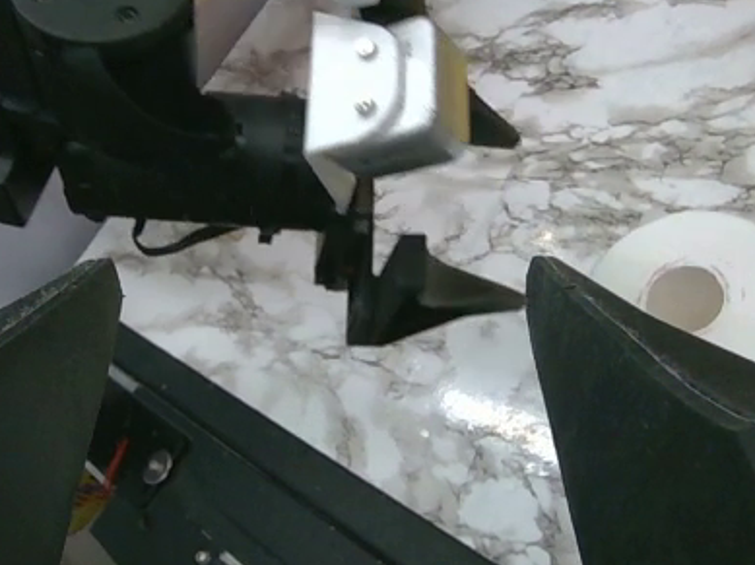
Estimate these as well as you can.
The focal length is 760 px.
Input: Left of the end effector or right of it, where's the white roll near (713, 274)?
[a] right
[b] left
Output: [a]
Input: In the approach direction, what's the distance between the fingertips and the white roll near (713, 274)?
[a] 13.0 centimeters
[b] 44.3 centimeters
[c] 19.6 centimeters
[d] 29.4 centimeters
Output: [a]
